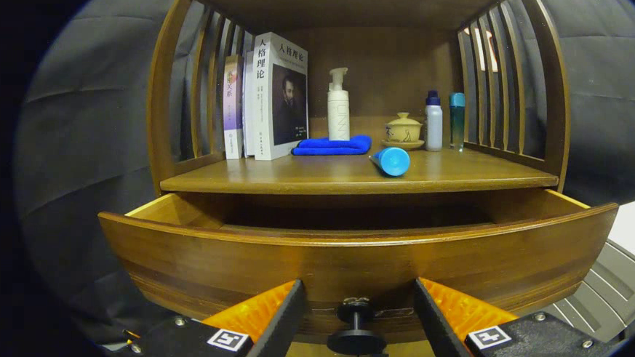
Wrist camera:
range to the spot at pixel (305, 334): 150 millimetres
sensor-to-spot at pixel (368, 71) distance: 521 millimetres
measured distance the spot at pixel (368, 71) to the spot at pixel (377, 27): 152 millimetres
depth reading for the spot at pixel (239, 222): 419 millimetres
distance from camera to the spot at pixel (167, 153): 289 millimetres
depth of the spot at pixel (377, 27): 482 millimetres
